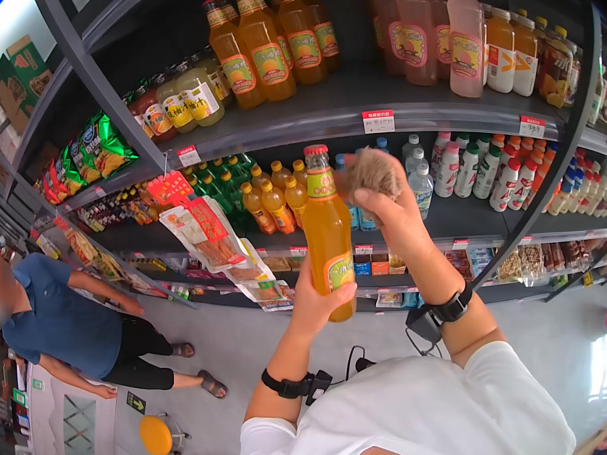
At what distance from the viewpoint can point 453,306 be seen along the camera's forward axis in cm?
28.4

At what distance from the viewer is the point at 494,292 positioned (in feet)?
2.663

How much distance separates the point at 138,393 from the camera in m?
1.290

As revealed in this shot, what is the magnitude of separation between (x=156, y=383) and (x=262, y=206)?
1.188 metres

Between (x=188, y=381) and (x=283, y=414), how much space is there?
1209 mm

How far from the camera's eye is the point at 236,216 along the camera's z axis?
0.882m

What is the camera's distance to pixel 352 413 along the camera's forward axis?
0.248 metres

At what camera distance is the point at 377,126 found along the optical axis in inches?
14.41

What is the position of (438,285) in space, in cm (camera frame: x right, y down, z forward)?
(18.0, 7.4, 28.6)

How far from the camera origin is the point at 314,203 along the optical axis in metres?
0.302

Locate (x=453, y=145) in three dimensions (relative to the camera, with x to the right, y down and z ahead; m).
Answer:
(0.399, -0.224, 0.546)

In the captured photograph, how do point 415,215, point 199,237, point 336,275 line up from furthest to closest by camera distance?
point 199,237, point 336,275, point 415,215

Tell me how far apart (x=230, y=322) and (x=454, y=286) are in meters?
1.514

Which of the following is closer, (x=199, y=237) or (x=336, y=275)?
(x=336, y=275)

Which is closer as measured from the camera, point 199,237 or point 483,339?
point 483,339

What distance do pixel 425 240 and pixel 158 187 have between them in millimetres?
533

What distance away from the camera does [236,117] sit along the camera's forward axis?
48.5 cm

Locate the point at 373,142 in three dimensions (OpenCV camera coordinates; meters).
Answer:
(0.209, -0.254, 0.687)

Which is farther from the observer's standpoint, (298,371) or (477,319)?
(298,371)

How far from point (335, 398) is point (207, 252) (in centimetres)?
49.9

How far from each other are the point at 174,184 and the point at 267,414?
1.645 ft

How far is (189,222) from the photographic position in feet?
1.928

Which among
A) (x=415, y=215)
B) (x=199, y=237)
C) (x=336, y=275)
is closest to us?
(x=415, y=215)
